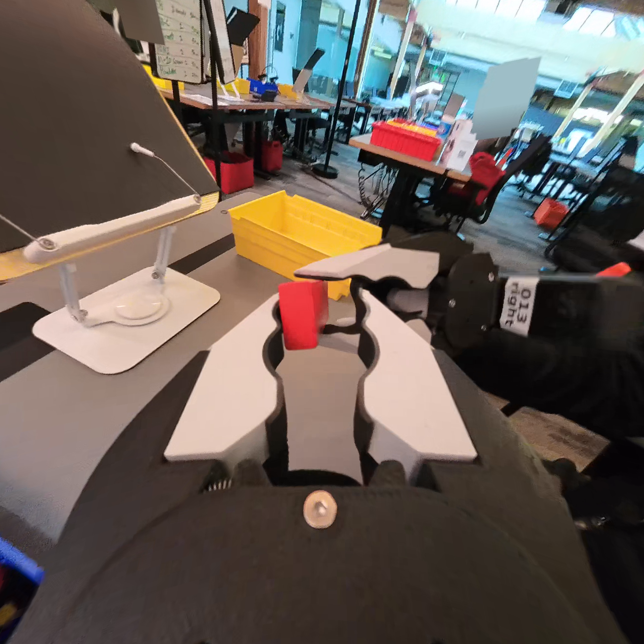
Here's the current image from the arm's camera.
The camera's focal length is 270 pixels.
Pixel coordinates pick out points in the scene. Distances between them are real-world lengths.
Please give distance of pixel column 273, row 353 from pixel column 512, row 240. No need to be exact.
approx. 418 centimetres

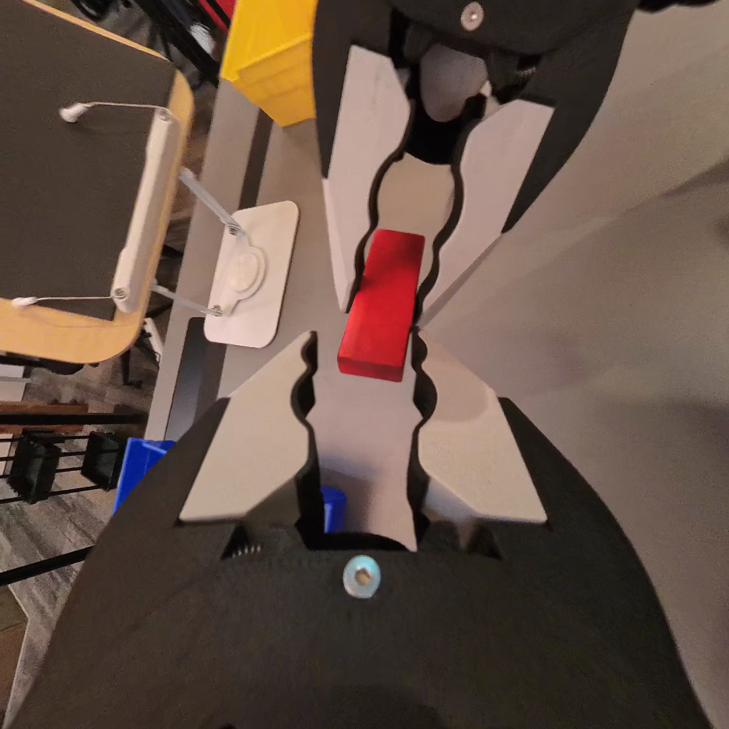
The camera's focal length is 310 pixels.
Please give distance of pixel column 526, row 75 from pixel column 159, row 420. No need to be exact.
approx. 65 centimetres

